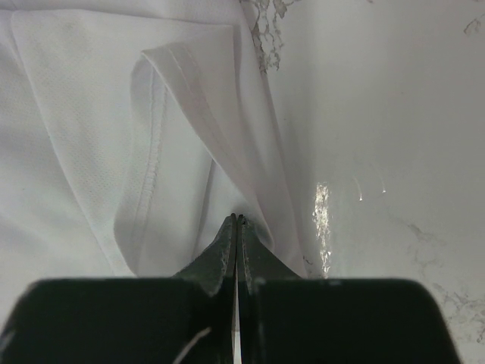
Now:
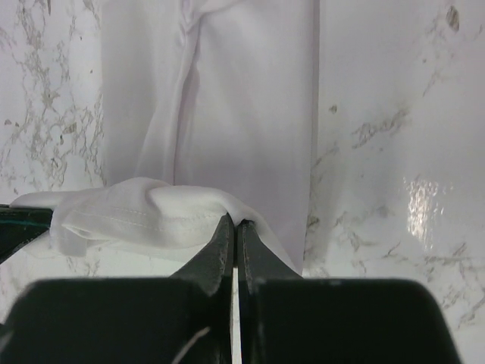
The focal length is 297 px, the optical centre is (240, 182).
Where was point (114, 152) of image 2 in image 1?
out of view
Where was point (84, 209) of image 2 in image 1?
out of view
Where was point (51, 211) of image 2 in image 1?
out of view
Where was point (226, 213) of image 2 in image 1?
moved
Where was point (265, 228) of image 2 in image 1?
moved
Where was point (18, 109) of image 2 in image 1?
out of view
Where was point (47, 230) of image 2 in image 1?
out of view
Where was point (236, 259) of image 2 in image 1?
on the gripper
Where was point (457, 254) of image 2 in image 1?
out of view
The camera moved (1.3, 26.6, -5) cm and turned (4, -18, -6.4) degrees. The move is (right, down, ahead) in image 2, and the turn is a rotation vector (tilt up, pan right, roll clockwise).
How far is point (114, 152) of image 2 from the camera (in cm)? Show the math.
Match in image 1: out of view, so can't triangulate
Estimated depth: about 30.2 cm
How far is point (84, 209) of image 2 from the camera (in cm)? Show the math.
Match in image 1: out of view, so can't triangulate
Estimated depth: about 18.6 cm
